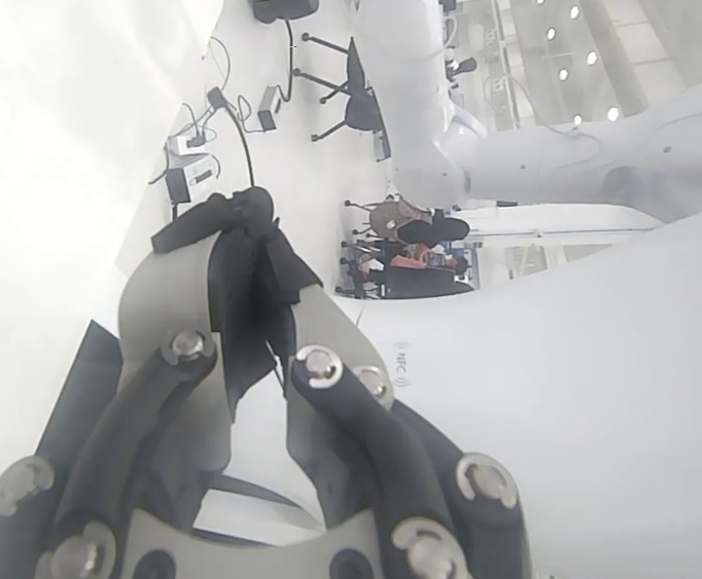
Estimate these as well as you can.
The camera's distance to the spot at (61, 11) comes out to 32.8 cm.
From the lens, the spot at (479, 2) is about 546.0 cm away.
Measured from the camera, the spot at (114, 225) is 39.8 cm away.
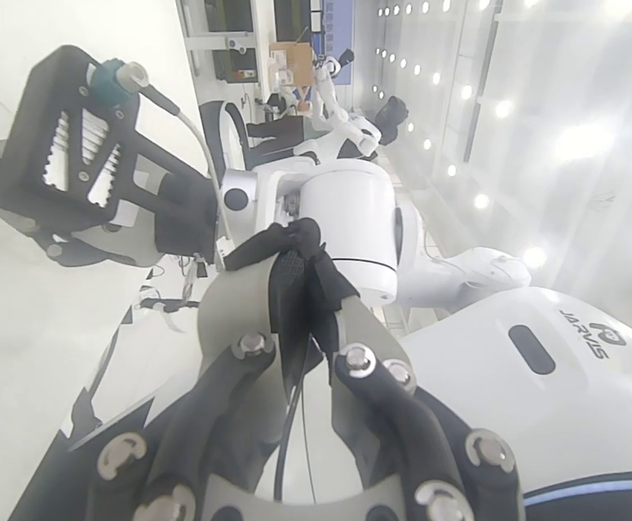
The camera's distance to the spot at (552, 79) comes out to 421.4 cm.
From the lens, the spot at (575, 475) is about 33.1 cm away.
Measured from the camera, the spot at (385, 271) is 24.1 cm away.
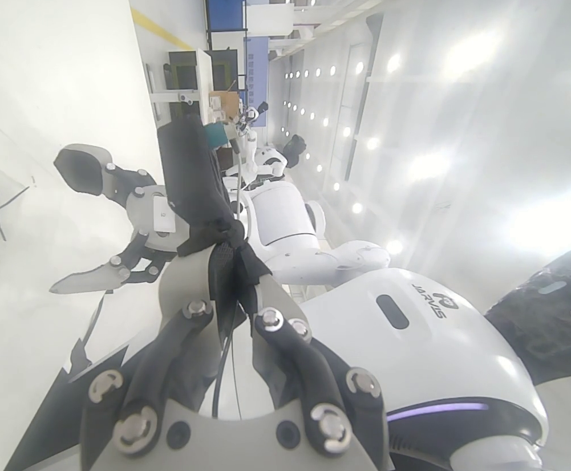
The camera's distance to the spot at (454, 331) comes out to 39.8 cm.
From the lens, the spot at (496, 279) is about 354.8 cm away.
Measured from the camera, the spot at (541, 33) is 323.1 cm away.
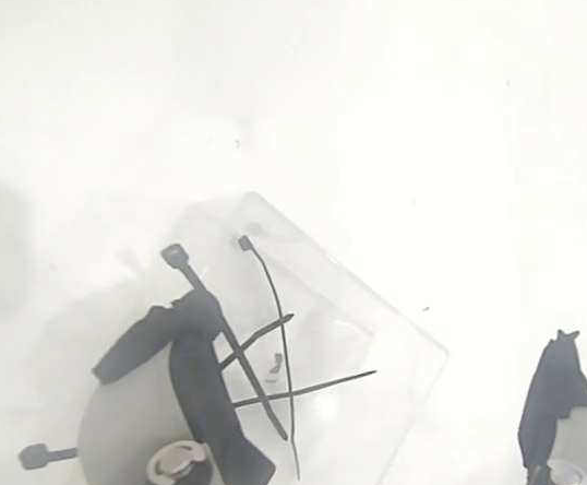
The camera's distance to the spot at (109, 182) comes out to 16.3 cm.
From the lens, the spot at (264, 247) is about 18.4 cm away.
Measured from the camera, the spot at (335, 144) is 19.7 cm away.
